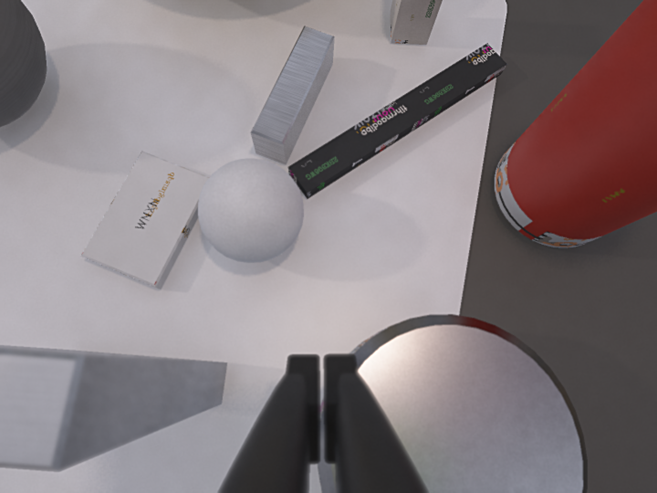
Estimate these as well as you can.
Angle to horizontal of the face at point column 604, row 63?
90°
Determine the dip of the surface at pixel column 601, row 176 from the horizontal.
90°
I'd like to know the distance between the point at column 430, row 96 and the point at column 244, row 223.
0.109 m
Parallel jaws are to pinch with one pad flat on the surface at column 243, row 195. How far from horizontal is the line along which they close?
83°
